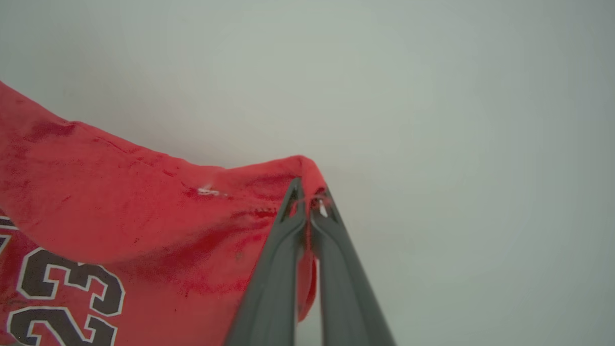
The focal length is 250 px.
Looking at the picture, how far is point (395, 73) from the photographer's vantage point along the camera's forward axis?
0.905 feet

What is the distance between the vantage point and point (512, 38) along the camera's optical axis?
24.1 cm

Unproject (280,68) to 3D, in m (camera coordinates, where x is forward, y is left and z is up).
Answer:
(0.295, 0.032, 0.126)

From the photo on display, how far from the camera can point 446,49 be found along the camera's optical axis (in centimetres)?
25.8

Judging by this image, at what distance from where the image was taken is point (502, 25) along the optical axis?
238 millimetres

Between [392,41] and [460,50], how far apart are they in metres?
0.071

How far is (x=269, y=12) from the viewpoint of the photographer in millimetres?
272

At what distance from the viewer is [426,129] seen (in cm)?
29.4

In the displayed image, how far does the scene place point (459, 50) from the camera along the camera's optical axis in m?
0.255

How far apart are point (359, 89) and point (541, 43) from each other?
0.606 feet

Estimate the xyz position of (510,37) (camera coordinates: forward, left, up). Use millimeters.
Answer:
(241, -204, 136)

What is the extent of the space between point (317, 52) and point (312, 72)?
22mm

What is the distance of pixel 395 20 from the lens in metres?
0.255

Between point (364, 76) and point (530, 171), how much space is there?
223 millimetres

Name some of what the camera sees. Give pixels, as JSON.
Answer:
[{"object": "garment", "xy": [108, 208]}]
